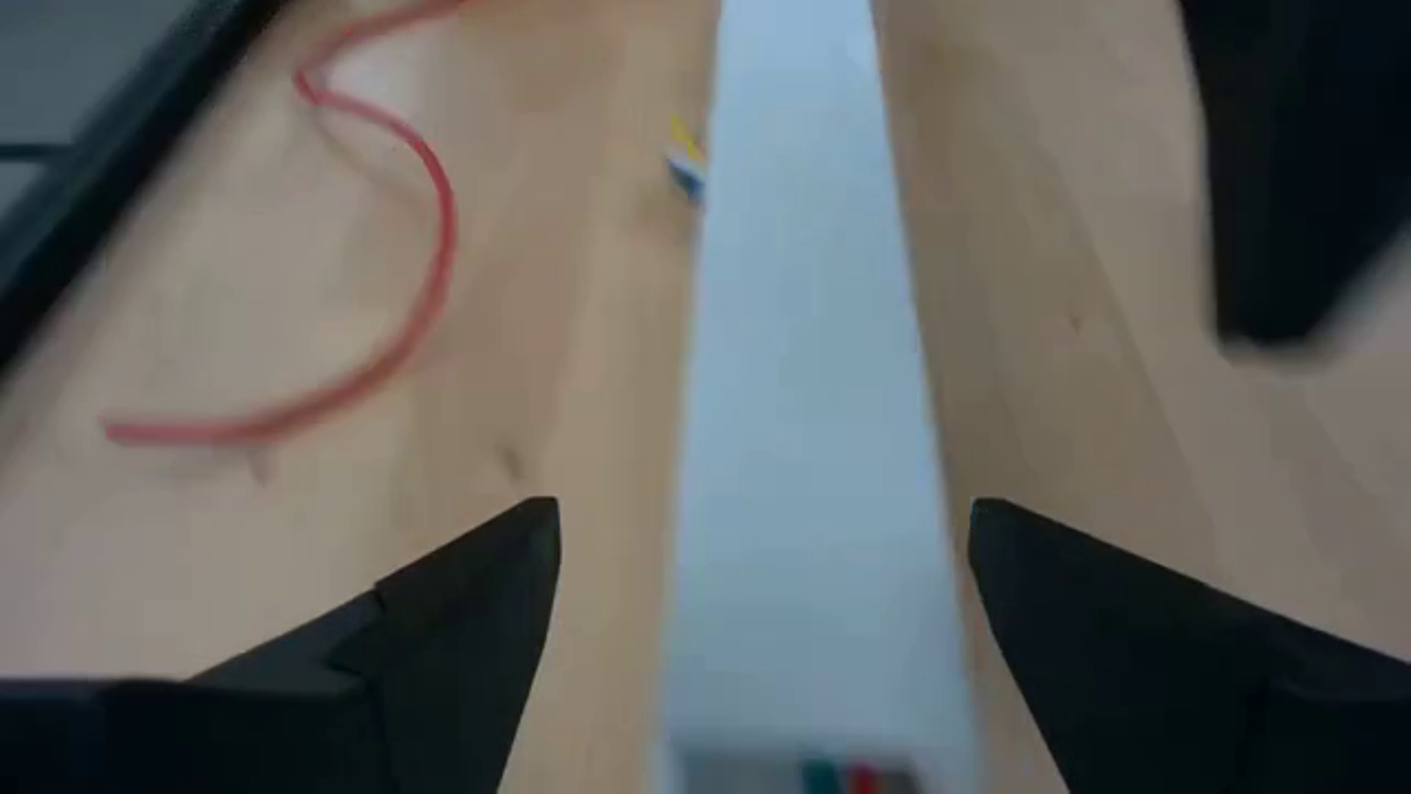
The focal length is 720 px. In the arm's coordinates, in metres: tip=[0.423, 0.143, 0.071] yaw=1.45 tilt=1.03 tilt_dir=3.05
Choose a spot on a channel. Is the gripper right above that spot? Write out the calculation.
Channel: at (805, 442)
Where the gripper would land: (773, 599)
Error right in the picture ≈ 0.008 m
Error up in the picture ≈ 0.033 m
Picture right, in the arm's axes = (cos(yaw), sin(yaw)) = (cos(1.45), sin(1.45)) = (0.121, 0.993)
Picture up, in the arm's axes = (-sin(yaw), cos(yaw)) = (-0.993, 0.121)
Move = error right · picture right + error up · picture up = 0.008 · (0.121, 0.993) + 0.033 · (-0.993, 0.121) = (-0.032, 0.012) m
Target = tip + move = (0.423, 0.143) + (-0.032, 0.012) = (0.391, 0.155) m
Distance to move = √((-0.032)² + 0.012²) = 0.034 m
Lined up (within 0.02 m)? 0.034 ≥ 0.02, so no
